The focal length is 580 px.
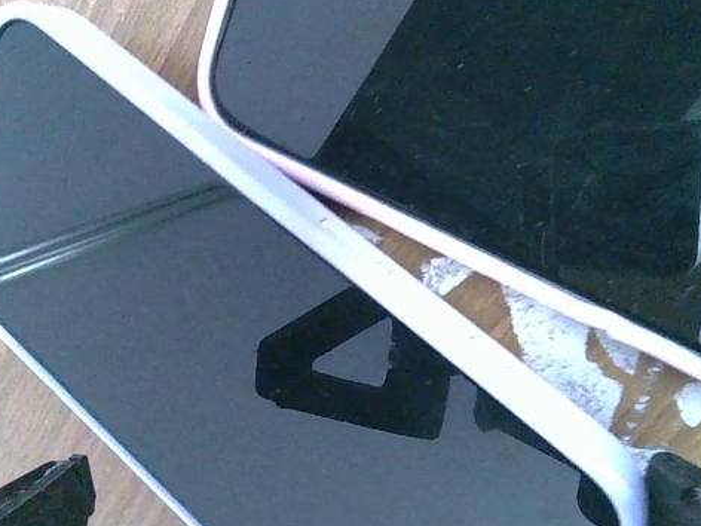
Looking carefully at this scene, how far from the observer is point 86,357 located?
128mm

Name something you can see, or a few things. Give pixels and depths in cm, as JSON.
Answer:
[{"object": "pale phone case", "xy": [328, 228], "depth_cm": 9.6}, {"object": "pink case", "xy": [211, 72], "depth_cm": 10.9}]

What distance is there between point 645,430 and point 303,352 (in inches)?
2.40

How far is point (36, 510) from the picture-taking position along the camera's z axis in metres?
0.079

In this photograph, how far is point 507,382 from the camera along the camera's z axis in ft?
0.286

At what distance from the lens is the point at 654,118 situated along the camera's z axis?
8.3cm

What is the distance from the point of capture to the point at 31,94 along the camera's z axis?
117mm

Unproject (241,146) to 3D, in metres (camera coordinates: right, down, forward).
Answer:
(-0.019, -0.021, 0.104)

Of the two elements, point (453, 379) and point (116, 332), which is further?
point (116, 332)

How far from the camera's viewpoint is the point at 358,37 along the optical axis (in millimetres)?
98

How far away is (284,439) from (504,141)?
0.066 metres

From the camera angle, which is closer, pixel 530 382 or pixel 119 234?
pixel 530 382

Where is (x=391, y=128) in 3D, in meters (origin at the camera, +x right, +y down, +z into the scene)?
(0.007, -0.022, 0.097)

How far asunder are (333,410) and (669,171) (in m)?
0.066

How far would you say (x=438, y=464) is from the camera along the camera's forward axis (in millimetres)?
96

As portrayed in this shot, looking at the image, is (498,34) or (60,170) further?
(60,170)

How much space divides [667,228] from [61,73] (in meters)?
0.109

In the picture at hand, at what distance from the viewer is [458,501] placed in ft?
0.315
